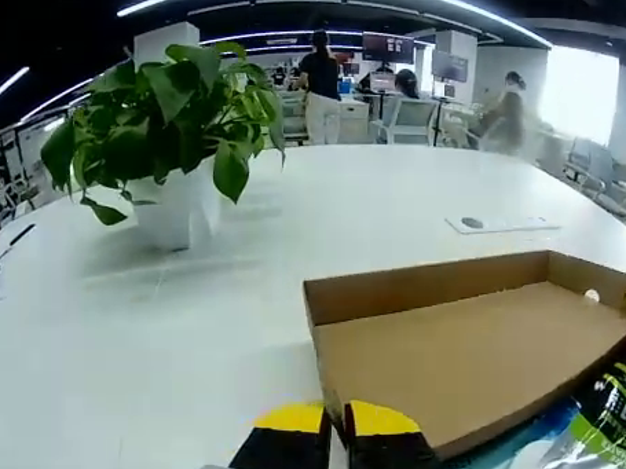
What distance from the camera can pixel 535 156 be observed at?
338.6cm

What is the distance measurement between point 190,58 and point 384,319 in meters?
0.333

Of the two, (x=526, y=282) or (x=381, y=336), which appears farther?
(x=526, y=282)

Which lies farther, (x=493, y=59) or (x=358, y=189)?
(x=493, y=59)

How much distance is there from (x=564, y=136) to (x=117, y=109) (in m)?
5.105

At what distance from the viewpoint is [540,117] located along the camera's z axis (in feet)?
11.278

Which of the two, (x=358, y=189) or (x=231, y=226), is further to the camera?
(x=358, y=189)

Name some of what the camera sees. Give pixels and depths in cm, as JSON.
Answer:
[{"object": "flat white power strip", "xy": [498, 226], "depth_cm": 45.0}, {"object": "potted green plant", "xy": [169, 129], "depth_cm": 28.4}]

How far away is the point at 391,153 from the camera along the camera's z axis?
0.852m

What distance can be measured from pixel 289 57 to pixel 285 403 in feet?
21.373

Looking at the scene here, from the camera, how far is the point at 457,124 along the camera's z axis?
2.725 meters

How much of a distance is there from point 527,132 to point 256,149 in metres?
4.244

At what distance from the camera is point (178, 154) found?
313 millimetres

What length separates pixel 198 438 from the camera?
0.174m

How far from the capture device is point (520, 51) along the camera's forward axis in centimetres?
348.4

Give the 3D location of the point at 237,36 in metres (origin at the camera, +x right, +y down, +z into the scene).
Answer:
(-1.669, -4.202, 4.929)

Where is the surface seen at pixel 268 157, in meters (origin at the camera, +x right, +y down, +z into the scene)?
(-0.130, -0.227, 0.826)

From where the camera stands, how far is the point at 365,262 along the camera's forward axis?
368 mm
